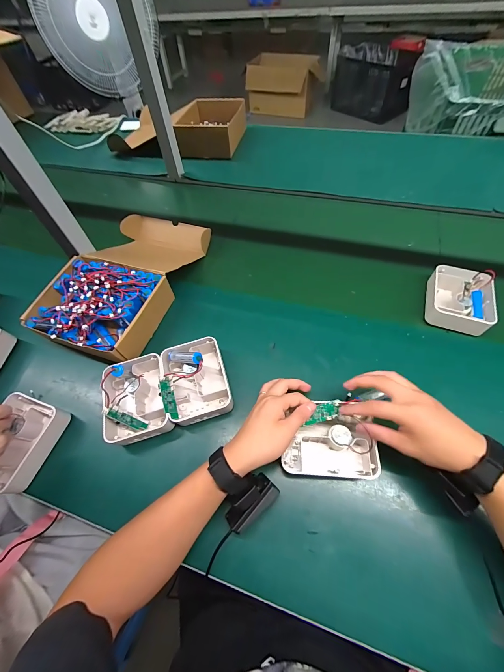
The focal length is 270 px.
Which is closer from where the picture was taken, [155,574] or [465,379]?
[155,574]

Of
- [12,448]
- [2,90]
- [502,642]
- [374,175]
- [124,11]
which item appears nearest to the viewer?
[502,642]

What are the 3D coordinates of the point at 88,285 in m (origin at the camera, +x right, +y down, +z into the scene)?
(-0.300, -0.092, 0.490)

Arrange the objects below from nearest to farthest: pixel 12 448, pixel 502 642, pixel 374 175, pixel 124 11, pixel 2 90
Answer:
pixel 502 642 < pixel 12 448 < pixel 124 11 < pixel 374 175 < pixel 2 90

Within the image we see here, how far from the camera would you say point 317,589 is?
322mm

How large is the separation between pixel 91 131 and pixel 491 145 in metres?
1.348

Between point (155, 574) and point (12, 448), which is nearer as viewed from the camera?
point (155, 574)

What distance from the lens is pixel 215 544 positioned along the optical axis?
336mm

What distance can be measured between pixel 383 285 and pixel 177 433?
517 millimetres

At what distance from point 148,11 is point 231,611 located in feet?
5.461

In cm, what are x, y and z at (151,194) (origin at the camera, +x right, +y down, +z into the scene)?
(-38.4, -54.1, 101.9)

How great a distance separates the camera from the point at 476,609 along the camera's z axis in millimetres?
306

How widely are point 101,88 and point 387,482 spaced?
1633 mm

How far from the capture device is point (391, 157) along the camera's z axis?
0.765 meters

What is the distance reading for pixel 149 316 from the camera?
0.496m

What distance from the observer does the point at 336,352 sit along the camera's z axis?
1.576ft

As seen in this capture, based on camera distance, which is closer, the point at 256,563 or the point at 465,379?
the point at 256,563

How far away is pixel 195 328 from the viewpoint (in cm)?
50.6

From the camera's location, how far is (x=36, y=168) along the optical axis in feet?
1.438

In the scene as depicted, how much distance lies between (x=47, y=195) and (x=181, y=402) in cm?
42.8

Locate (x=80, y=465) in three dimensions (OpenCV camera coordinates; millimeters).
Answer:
(-267, 201, 416)

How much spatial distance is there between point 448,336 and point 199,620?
0.625 metres

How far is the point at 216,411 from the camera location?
41.5 centimetres
